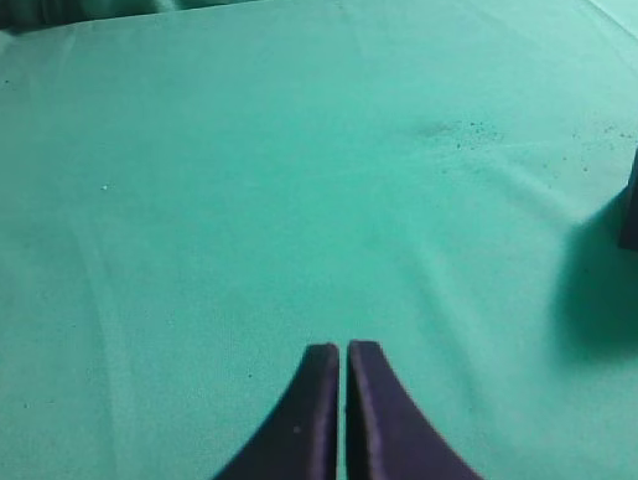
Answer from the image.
[request] Pixel (612, 310) or pixel (108, 8), farther from camera?
[reply] pixel (108, 8)
[request] For this image, determine the depth of pixel (485, 37). (in cm) Roughly is fine. Leave out the unit.
[reply] 52
[request] How far does pixel (304, 34) lie from the point of view of this shot? (in cm) Roughly is fine. Leave out the unit.
[reply] 57
[request] Can you tell how far pixel (196, 70) is from the camera? (in cm) Roughly is fine. Leave out the unit.
[reply] 54
